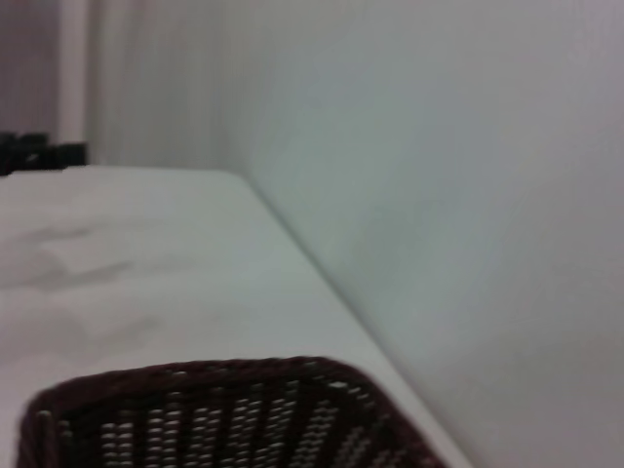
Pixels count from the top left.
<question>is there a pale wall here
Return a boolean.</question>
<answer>True</answer>
